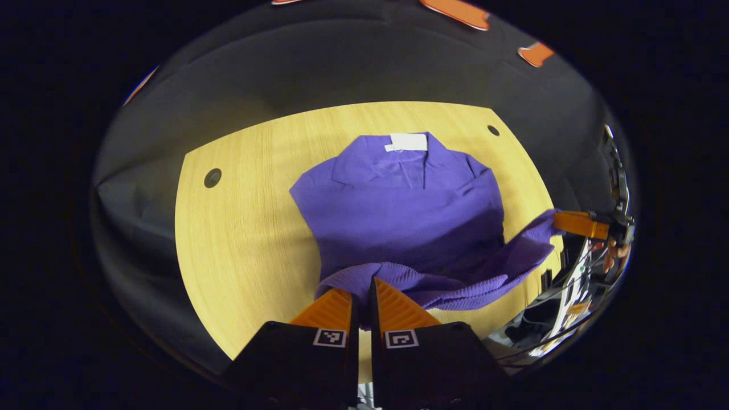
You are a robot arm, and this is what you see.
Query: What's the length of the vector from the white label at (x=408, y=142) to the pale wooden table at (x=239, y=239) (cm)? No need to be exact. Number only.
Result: 44
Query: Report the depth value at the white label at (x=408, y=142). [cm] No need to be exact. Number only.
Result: 40
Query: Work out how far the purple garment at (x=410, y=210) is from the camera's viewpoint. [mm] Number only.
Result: 336
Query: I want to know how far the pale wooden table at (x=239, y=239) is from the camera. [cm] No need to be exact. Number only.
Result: 29
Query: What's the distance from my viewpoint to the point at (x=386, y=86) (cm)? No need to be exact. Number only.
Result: 40
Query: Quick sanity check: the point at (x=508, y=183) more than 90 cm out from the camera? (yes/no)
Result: No
